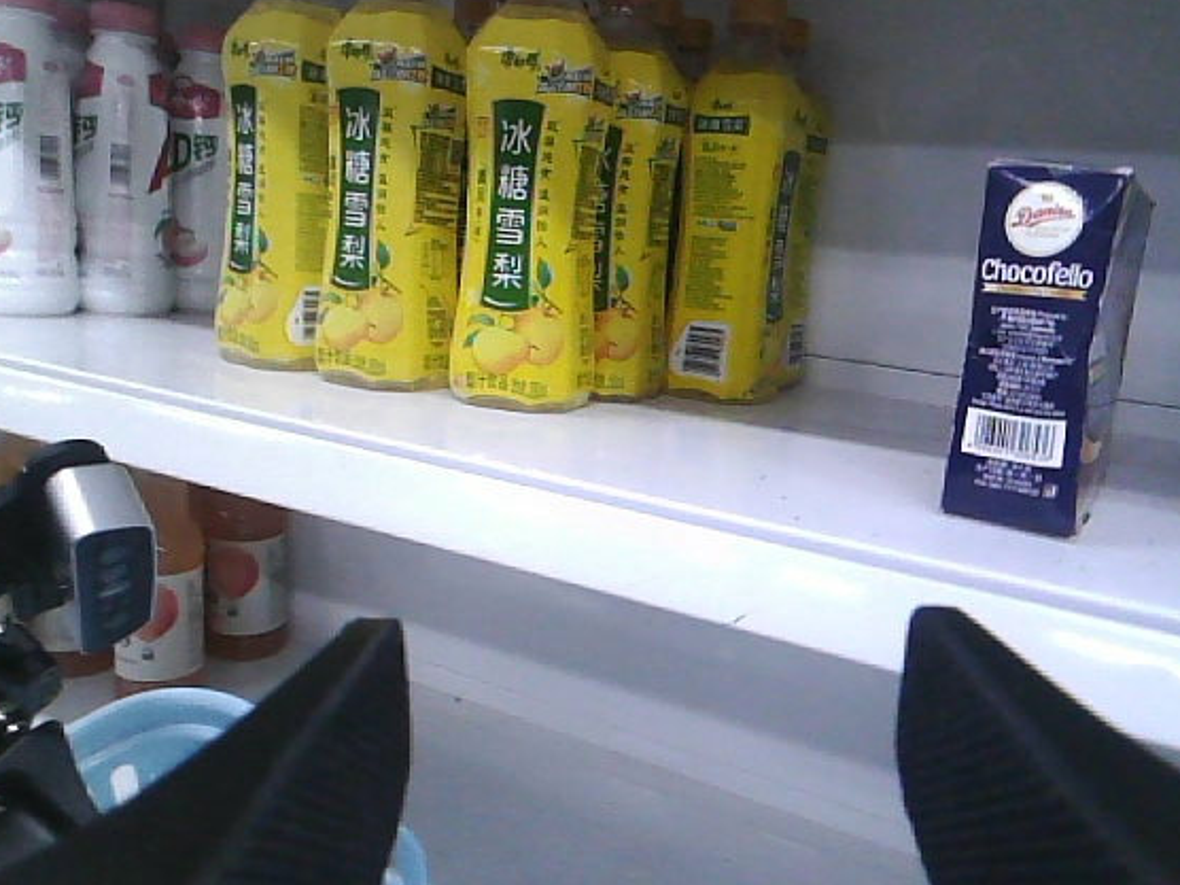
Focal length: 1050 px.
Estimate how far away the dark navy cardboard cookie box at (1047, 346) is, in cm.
32.8
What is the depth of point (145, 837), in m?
0.074
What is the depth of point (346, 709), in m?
0.095
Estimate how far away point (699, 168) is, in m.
0.541
